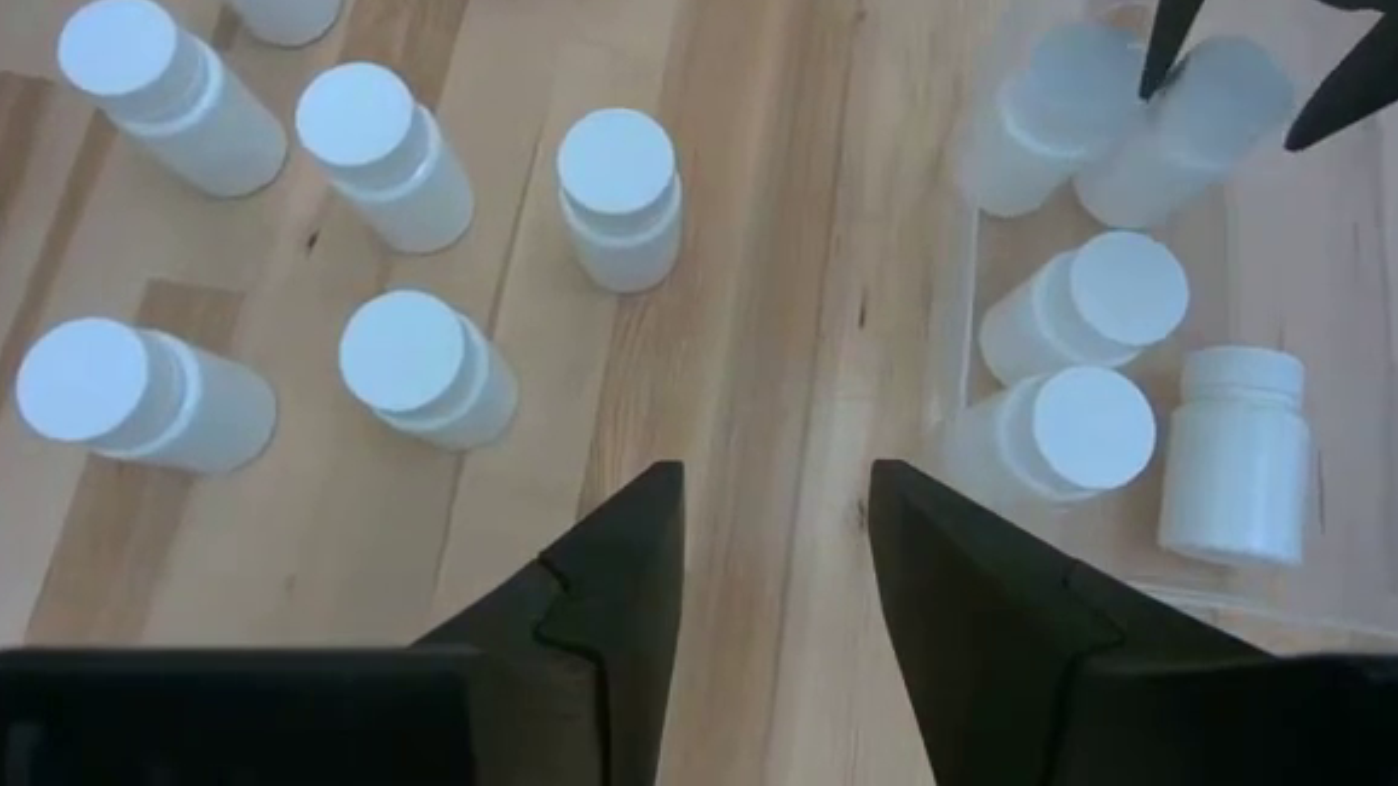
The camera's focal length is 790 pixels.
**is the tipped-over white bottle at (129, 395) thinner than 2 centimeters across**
No.

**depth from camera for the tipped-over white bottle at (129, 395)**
Roughly 21.6 centimeters.

